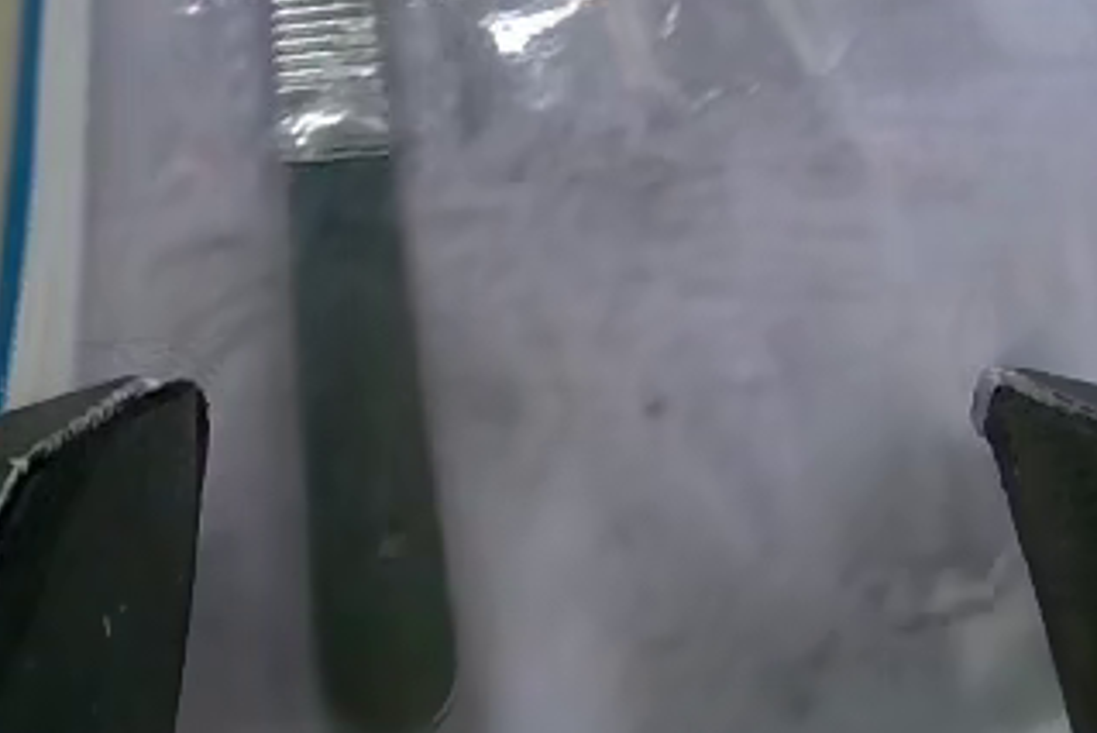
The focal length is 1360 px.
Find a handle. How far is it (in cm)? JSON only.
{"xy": [379, 576], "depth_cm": 10.8}
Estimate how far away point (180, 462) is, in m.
0.104
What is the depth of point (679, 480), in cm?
10.9
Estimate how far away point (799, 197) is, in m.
0.120
